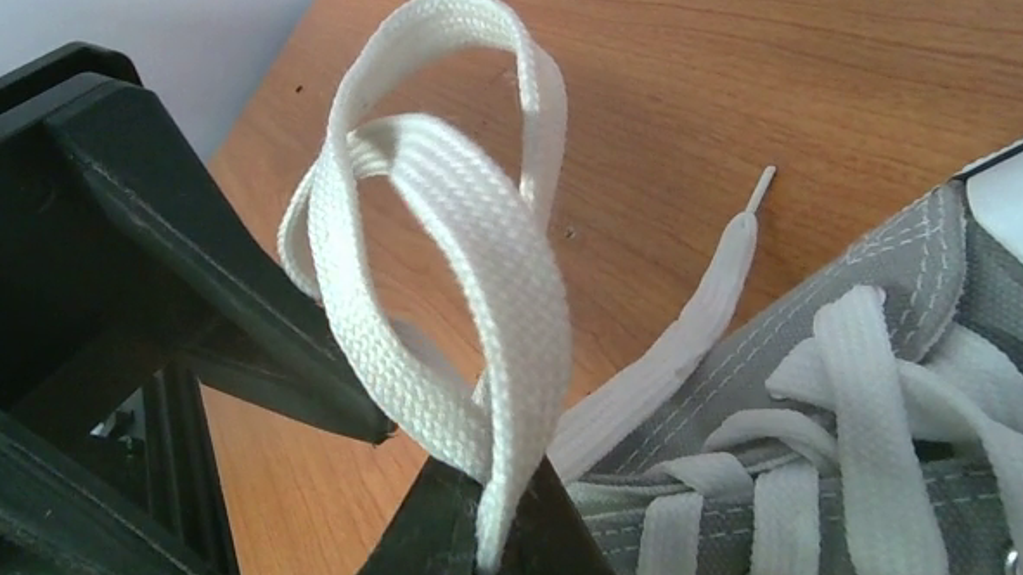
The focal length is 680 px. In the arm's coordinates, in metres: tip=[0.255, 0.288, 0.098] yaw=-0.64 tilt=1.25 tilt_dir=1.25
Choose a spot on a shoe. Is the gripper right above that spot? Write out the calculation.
Shoe: pixel (826, 487)
Going straight down, the gripper lands at: (485, 467)
Gap right in the image ≈ 0.033 m
Gap up in the image ≈ -0.002 m
Image right, in the arm's axes = (cos(yaw), sin(yaw)) = (cos(-0.64), sin(-0.64)) = (0.802, -0.597)
Image up, in the arm's axes = (-sin(yaw), cos(yaw)) = (0.597, 0.802)
Move = gap right × image right + gap up × image up = 0.033 × (0.802, -0.597) + (-0.002) × (0.597, 0.802) = (0.025, -0.021) m
New position = tip + move = (0.255, 0.288) + (0.025, -0.021) = (0.280, 0.267) m
Distance to move = √(0.025² + (-0.021)²) = 0.033 m
Lined up (within 0.02 m)? 0.033 ≥ 0.02, so no
